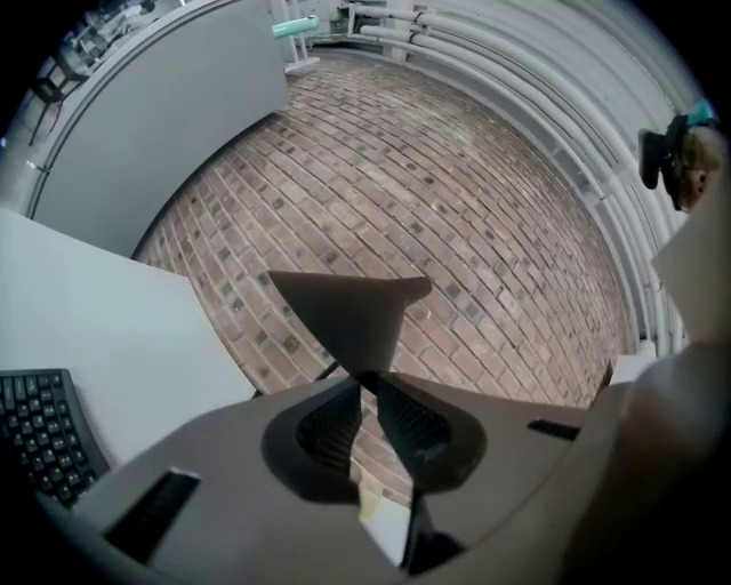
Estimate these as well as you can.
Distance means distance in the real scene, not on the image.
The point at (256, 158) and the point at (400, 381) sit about 82cm from each other.
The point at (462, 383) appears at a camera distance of 41cm.
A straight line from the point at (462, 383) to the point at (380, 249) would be 43cm long.
